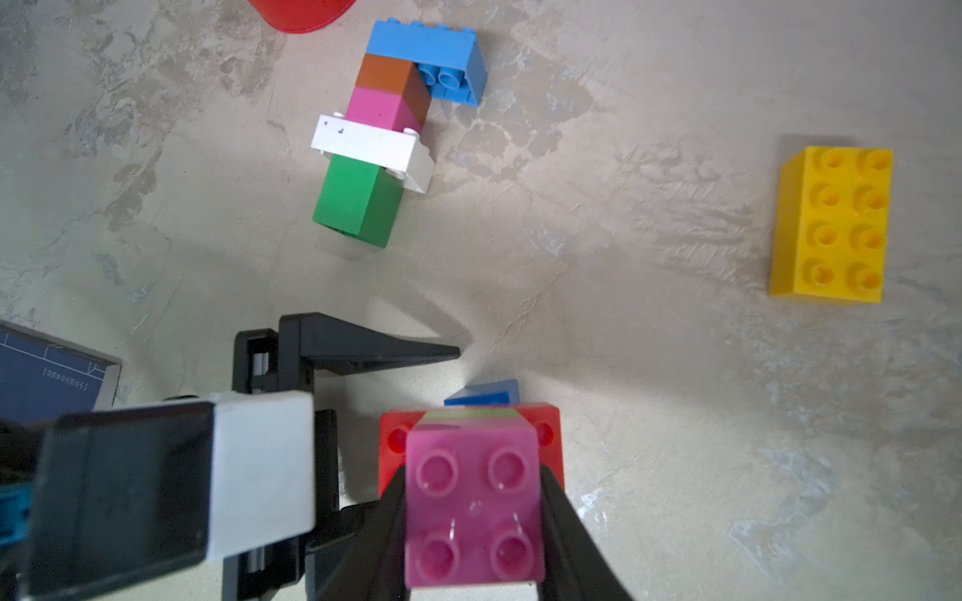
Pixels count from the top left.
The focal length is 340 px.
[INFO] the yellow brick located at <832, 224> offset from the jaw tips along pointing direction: 8.7 centimetres
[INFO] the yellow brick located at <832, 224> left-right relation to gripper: right
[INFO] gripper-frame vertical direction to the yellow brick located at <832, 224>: up
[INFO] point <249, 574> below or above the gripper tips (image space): below
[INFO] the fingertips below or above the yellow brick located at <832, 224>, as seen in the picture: below
